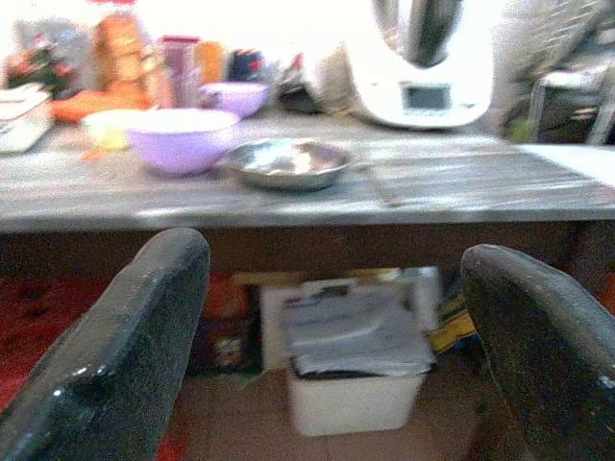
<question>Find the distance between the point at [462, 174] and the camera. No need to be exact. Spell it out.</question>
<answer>Fifty-four centimetres</answer>
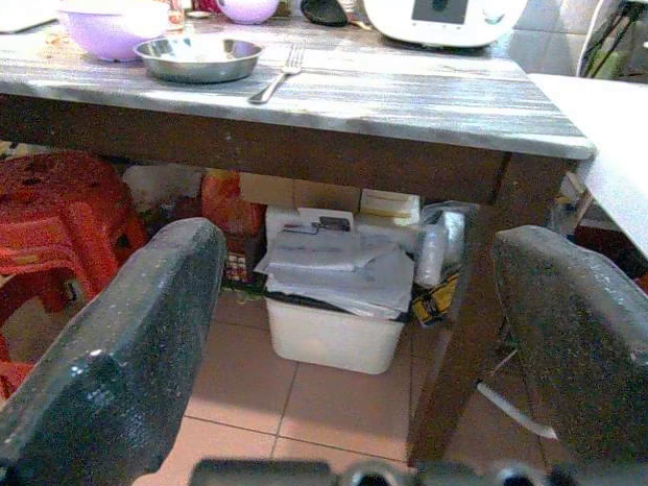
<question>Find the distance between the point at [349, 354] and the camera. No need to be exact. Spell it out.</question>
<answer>One hundred centimetres</answer>
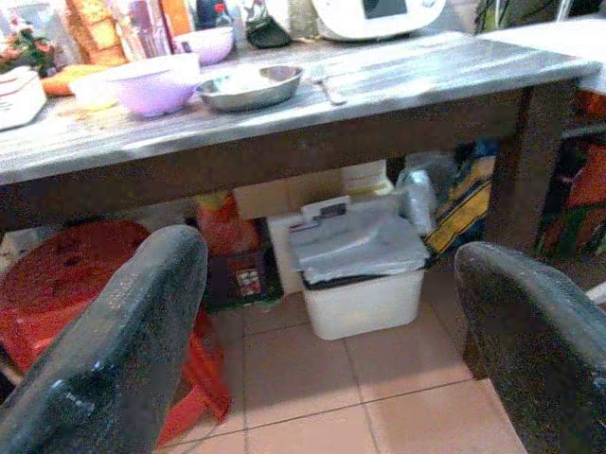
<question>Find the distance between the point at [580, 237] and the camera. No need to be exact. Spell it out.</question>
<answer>One hundred eleven centimetres</answer>
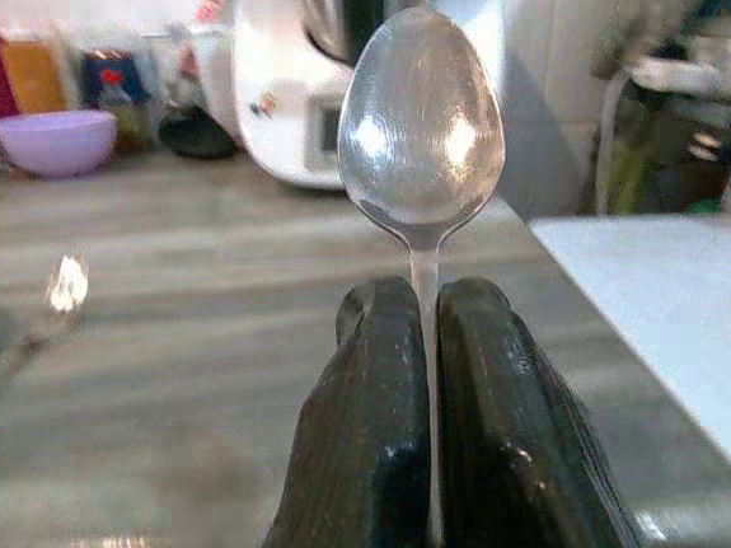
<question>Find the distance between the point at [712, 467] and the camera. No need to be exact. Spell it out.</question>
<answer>Twenty-one centimetres</answer>
